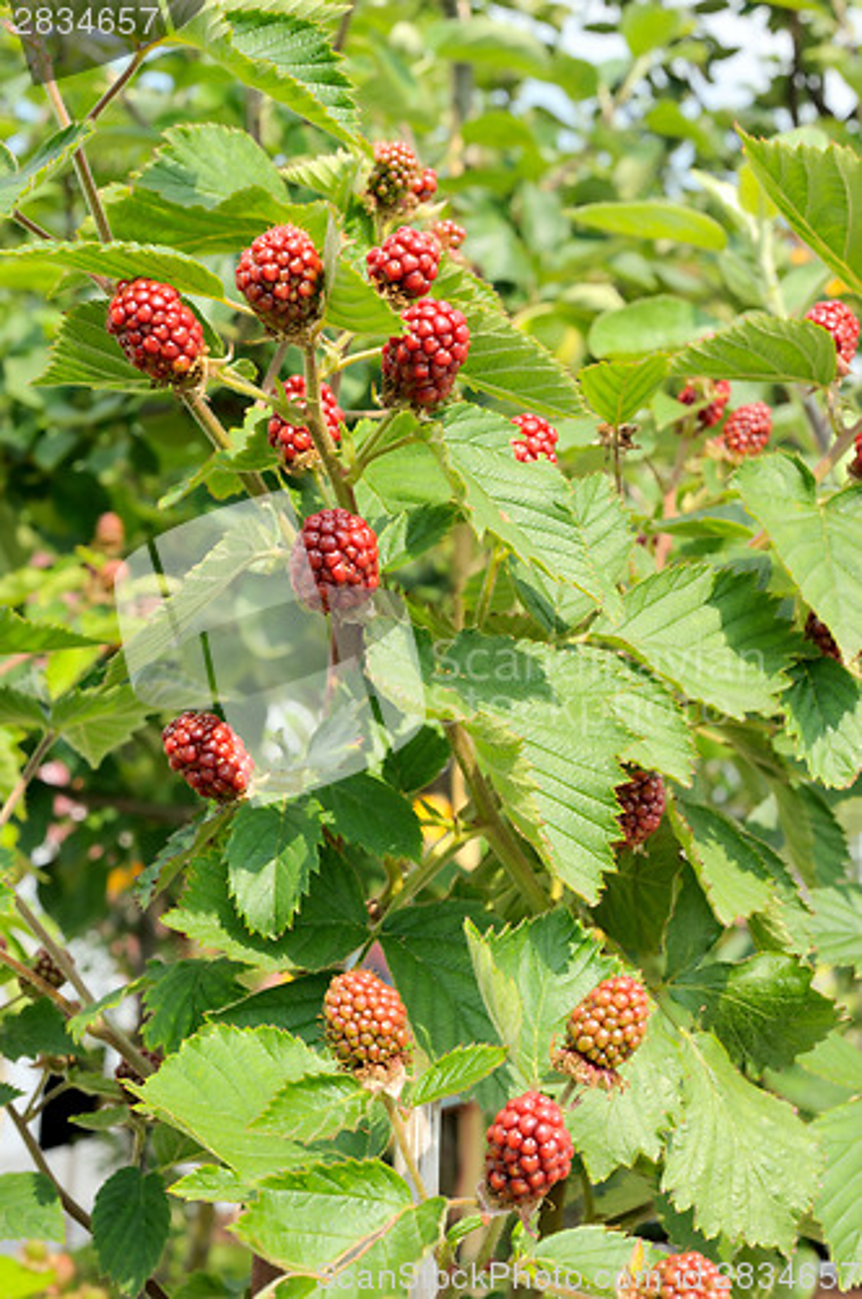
<question>Judging by the image, how wide do you think the berry stem @ (497, 822) is? (Unit: cm)</question>
<answer>0.5</answer>
<question>Hey, how wide's the red unripe blackberry @ (525, 1152)? (Unit: cm)</question>
<answer>1.6</answer>
<question>distance camera the berry stem @ (497, 822)
(Unit: cm)</question>
<answer>47.9</answer>
<question>How much distance lies between the red unripe blackberry @ (525, 1152) and the green leaf @ (733, 1154), point to point? (Unit: cm)</question>
<answer>9.4</answer>
<question>Which has the larger depth value, the red unripe blackberry @ (525, 1152) or the green leaf @ (733, 1154)?</question>
<answer>green leaf</answer>
